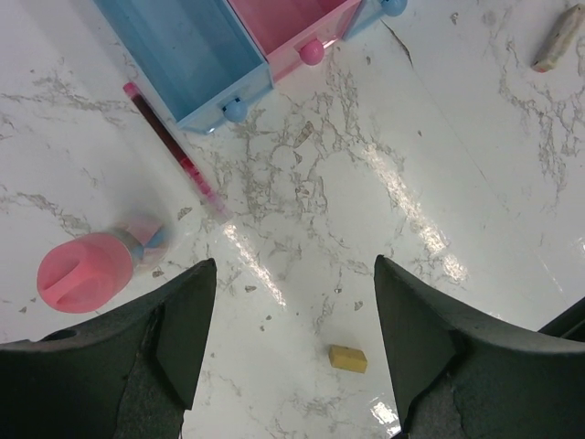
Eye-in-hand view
Relative to the end effector, the light blue bin at (192, 46) falls on the left.
